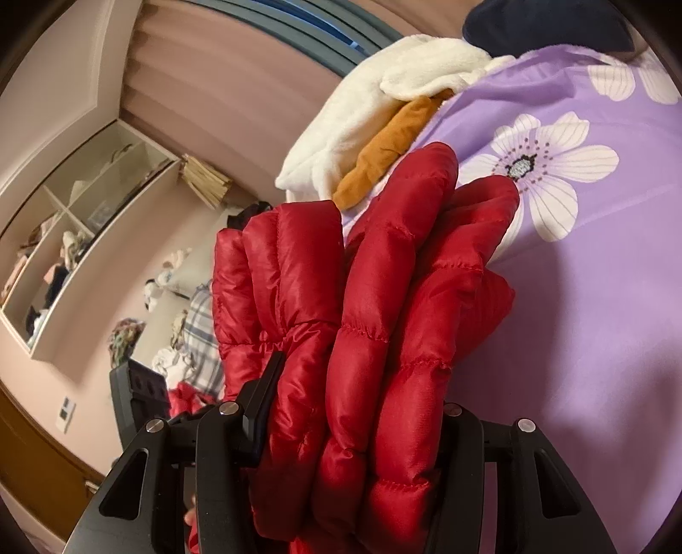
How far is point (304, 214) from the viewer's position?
10.9cm

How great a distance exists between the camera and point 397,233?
81 millimetres

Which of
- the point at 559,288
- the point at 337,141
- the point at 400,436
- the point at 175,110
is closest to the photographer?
the point at 400,436

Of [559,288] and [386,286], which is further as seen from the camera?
[559,288]

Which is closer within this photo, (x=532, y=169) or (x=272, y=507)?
(x=272, y=507)

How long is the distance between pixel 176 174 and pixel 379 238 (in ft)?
6.15

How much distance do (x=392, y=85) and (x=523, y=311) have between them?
41.5 centimetres

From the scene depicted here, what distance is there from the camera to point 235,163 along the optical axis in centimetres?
137.1

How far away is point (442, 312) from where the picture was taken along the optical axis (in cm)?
7.2

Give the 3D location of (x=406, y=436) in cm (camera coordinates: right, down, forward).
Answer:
(1.8, 3.9, 6.1)

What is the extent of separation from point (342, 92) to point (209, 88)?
1131 millimetres

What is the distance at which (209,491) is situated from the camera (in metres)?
0.04

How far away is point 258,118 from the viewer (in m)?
1.10

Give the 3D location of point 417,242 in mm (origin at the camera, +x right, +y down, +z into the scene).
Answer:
(25, -17, 83)

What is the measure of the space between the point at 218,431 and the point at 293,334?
45mm

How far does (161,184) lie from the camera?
1.28 m

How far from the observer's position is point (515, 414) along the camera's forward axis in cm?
12.0
